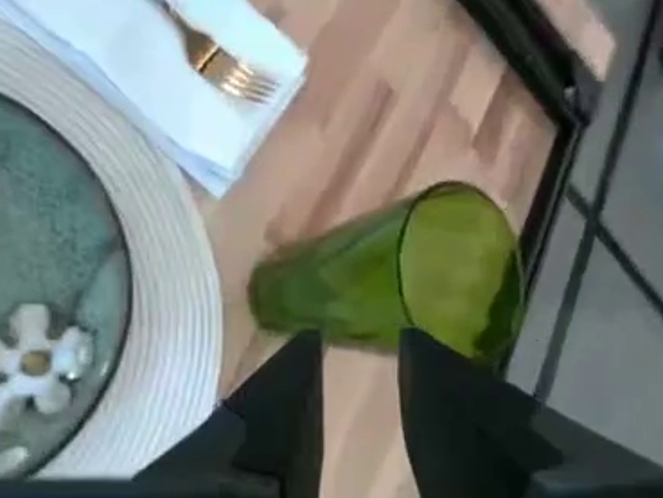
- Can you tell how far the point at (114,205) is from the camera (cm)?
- 34.0 cm
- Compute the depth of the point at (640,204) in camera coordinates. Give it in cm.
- 253.6 cm
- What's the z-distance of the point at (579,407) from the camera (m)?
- 2.045 m
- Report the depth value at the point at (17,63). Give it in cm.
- 31.7 cm
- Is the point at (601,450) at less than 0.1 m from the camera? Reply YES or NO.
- YES
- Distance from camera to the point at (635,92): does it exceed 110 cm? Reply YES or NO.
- YES
